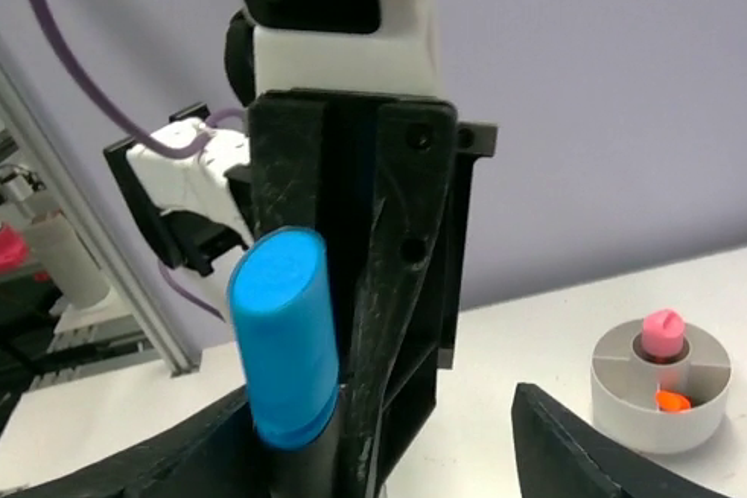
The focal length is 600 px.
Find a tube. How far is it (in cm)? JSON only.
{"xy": [659, 328], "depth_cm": 62.4}
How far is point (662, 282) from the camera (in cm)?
89.9
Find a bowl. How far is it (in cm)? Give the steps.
Position in the image: (636, 422)
Opposite edges: (591, 379), (728, 396)
Apparent span = √((728 - 591)² + (396 - 379)²) = 138 px
Real span ≈ 14.0 cm
Depth = focal length · real span / apparent span = 600 · 14.0 / 138 = 60.9 cm
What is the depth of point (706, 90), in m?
0.808
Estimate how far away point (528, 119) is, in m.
0.802
